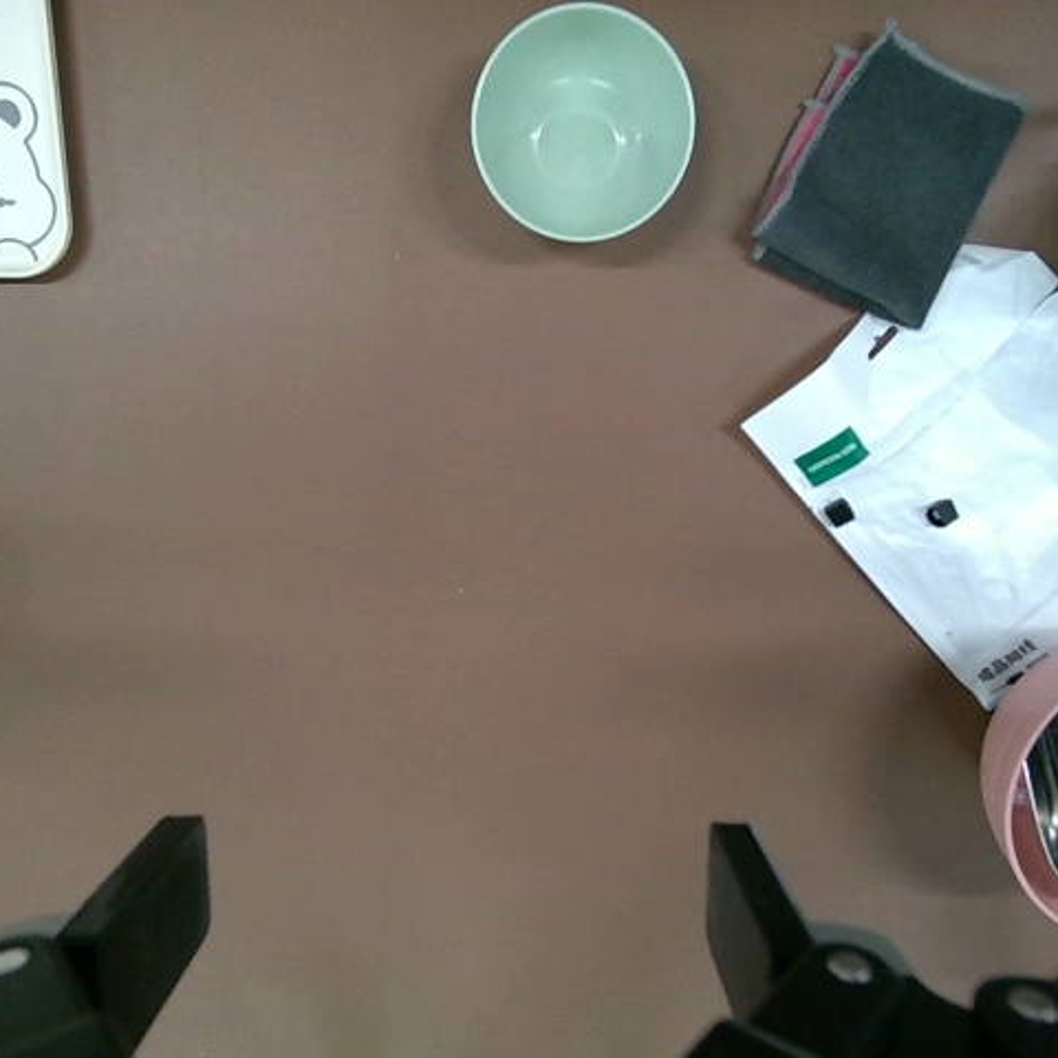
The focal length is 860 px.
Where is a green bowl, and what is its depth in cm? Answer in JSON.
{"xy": [583, 109], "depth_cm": 48.8}
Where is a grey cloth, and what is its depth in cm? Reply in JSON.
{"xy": [871, 221], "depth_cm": 49.5}
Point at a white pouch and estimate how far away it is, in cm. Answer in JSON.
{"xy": [997, 461], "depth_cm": 53.4}
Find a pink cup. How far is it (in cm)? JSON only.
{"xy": [1048, 688], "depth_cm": 51.7}
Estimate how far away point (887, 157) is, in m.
0.491
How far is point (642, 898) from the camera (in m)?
0.608
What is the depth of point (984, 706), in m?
0.576
